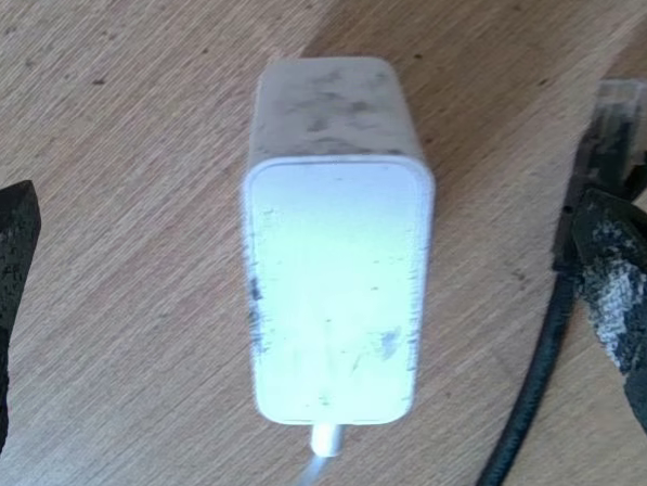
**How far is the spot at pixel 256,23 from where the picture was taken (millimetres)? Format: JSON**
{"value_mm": 149}

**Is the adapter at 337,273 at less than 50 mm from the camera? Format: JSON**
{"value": false}

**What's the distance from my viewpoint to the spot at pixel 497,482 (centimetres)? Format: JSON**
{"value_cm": 17.6}

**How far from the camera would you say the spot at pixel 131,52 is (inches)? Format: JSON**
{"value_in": 5.9}

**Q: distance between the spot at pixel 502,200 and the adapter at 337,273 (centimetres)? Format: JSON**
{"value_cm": 7.9}

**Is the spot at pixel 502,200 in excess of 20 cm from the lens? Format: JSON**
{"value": false}

